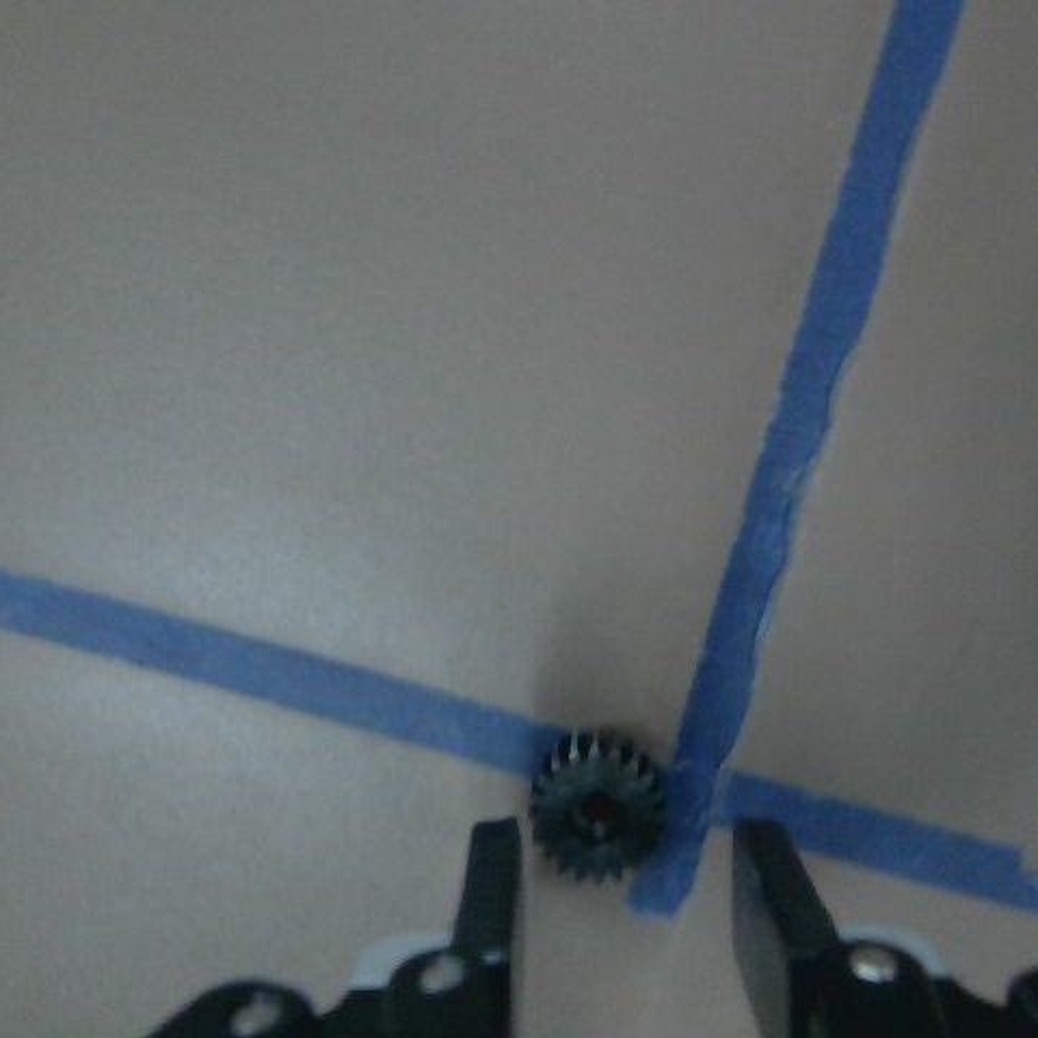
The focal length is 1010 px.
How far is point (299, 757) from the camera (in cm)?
16.9
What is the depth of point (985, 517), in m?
0.159
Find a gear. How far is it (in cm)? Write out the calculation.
Position in the image: (597, 809)
Edges: (597, 734), (597, 881)
Span in the image = 881 − 734 = 147 px
Actual span ≈ 2.3 cm
Distance = focal length × actual span ÷ span in the image = 1010 × 2.3 ÷ 147 = 15.8 cm
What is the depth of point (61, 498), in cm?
16.7
